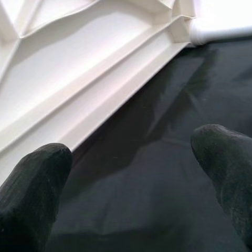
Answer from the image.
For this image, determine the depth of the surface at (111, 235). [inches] The depth is 5.6 inches.
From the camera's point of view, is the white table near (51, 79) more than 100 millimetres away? yes
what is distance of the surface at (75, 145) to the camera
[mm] Its depth is about 236 millimetres.
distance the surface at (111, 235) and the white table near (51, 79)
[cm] They're about 15.9 centimetres apart.
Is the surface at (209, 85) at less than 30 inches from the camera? yes
